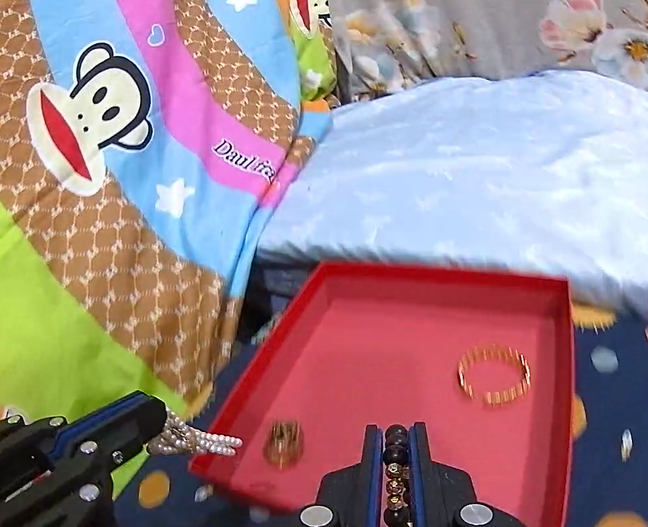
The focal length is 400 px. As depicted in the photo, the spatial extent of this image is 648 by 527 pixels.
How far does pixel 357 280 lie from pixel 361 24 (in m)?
0.937

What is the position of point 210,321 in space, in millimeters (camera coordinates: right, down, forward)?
(-127, 60, 429)

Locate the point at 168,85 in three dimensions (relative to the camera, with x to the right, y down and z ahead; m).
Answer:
(-0.253, -0.288, 0.559)

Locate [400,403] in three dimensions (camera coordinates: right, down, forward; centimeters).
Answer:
(5.8, 10.9, 29.3)

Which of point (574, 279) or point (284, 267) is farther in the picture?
point (284, 267)

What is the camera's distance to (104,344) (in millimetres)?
383

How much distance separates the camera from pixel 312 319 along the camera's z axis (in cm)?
39.0

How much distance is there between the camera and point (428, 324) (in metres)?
0.358

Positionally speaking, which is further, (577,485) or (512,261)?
(512,261)

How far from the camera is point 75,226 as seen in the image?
413 mm

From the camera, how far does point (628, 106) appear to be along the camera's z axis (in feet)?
2.248

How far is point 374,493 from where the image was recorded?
0.264 ft

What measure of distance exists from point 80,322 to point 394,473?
39.2 cm

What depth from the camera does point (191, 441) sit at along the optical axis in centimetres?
17.7

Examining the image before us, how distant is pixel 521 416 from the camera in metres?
0.251

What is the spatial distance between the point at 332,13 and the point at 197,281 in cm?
80.9

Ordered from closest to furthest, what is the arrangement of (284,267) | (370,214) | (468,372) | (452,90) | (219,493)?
1. (219,493)
2. (468,372)
3. (370,214)
4. (284,267)
5. (452,90)

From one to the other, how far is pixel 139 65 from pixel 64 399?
0.455 meters

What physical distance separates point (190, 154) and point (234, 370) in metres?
0.339

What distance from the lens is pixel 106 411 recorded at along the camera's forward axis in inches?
5.58

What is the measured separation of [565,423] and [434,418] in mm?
101

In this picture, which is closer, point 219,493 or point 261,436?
point 219,493

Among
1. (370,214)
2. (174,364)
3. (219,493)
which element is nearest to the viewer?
(219,493)
